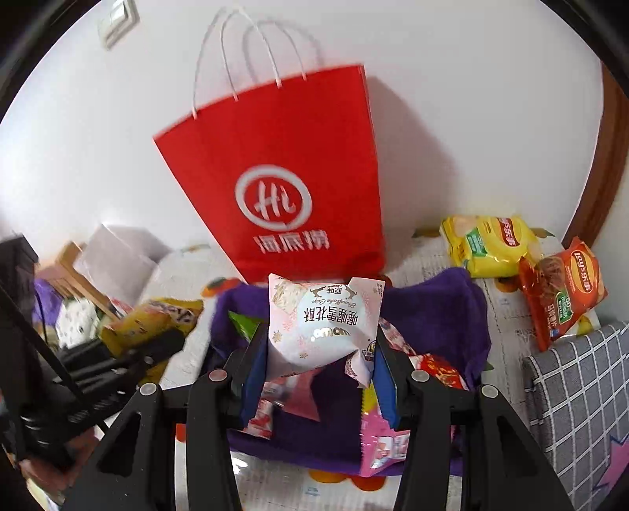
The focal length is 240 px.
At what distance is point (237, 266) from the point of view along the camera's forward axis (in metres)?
0.361

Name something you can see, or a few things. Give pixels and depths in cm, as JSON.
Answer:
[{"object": "white packet", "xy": [322, 326], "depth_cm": 9.3}]

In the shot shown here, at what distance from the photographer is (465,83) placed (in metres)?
0.201

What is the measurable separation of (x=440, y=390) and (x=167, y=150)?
11.81 inches

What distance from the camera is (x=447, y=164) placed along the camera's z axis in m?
0.301

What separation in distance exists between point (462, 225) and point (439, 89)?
195 millimetres

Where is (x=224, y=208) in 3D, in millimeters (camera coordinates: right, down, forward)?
(-113, -71, 266)

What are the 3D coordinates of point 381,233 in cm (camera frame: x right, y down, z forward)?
(7.3, -4.1, 28.0)

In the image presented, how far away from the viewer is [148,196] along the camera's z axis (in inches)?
15.92

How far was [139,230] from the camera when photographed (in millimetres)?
487

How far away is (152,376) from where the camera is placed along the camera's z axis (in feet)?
0.417

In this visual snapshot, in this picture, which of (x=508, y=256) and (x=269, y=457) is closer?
(x=269, y=457)

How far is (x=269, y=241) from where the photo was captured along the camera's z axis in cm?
30.2

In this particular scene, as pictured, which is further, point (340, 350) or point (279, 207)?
point (279, 207)

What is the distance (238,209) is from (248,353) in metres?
0.212

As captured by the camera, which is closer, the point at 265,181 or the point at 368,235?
the point at 265,181

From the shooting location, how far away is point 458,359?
22.9cm

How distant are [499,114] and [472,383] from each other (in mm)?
347
